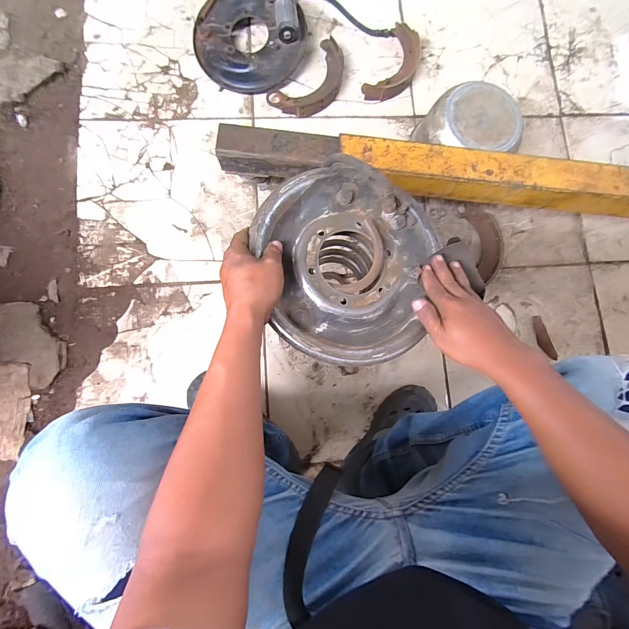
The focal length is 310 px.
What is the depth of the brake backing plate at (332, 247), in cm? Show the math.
Opposite edges: (343, 154), (343, 366)
Actual span parallel to the image plane ≈ 28.2 cm
Span in the image = 366 − 154 = 212 px
Depth = focal length × actual span ÷ span in the image = 310 × 28.2 ÷ 212 = 41.2 cm
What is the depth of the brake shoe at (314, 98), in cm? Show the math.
Opposite edges: (270, 106), (336, 42)
Actual span parallel to the image plane ≈ 22.6 cm
Span in the image = √((336 − 270)² + (106 − 42)²) = 92 px
Depth = focal length × actual span ÷ span in the image = 310 × 22.6 ÷ 92 = 76.2 cm
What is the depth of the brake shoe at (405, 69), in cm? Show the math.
Opposite edges: (408, 25), (367, 101)
Actual span parallel to the image plane ≈ 21.7 cm
Span in the image = √((408 − 367)² + (101 − 25)²) = 86 px
Depth = focal length × actual span ÷ span in the image = 310 × 21.7 ÷ 86 = 78.2 cm
